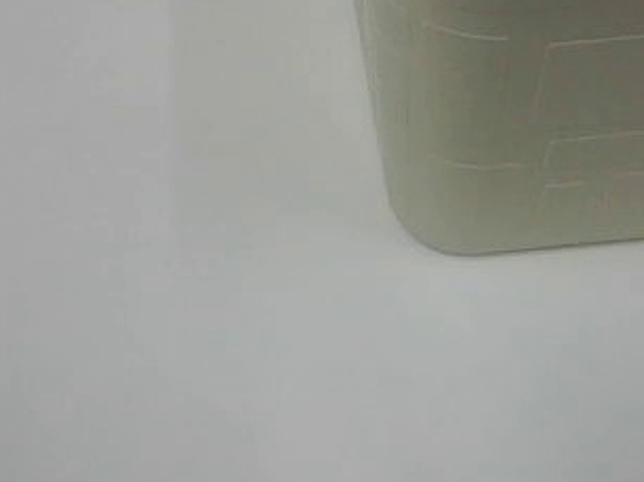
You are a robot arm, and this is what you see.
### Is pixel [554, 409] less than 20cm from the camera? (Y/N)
N.

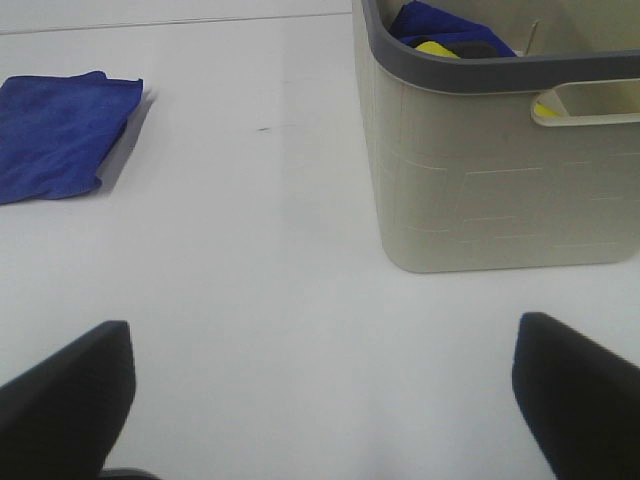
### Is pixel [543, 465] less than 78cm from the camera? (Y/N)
Y.

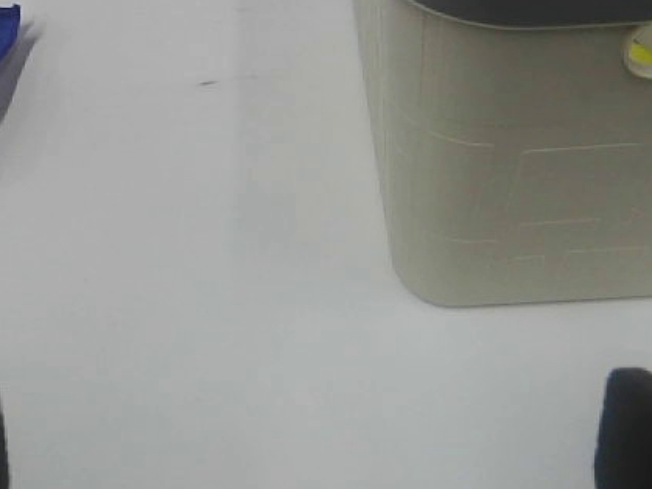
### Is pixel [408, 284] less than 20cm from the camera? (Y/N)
N.

